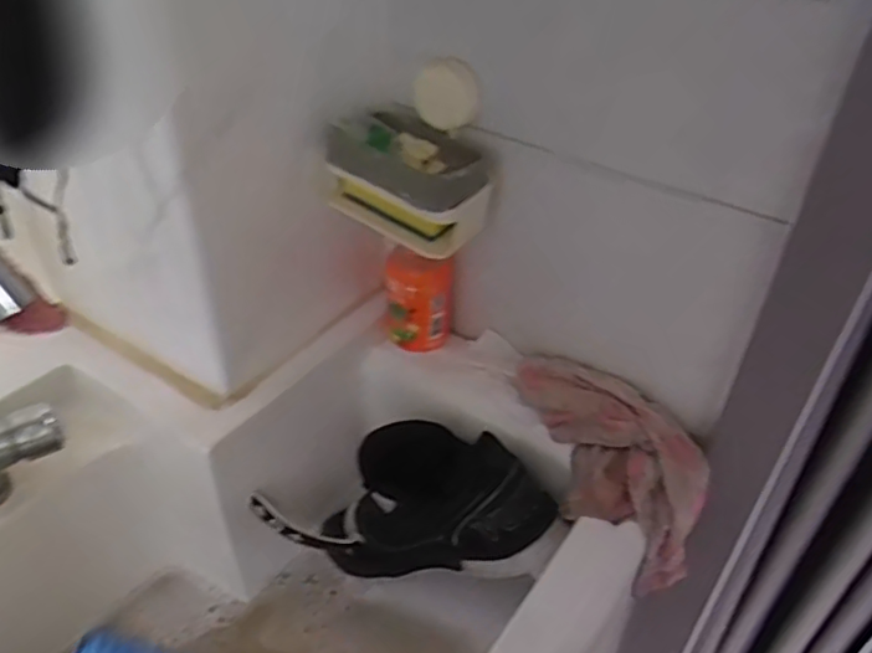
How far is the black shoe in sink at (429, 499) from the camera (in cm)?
66.6
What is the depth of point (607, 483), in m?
0.61
